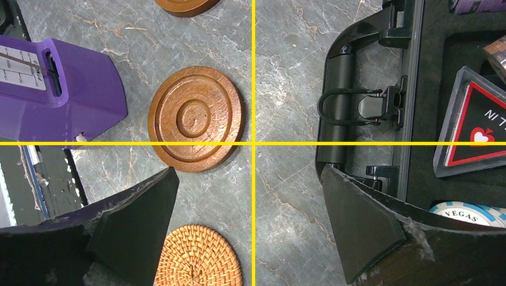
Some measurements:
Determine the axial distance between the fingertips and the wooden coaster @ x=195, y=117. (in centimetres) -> 10.9 centimetres
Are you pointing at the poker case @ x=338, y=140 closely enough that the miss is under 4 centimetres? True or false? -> False
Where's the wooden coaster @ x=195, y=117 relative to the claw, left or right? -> Left
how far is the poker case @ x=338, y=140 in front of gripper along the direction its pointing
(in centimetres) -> 4.9 centimetres
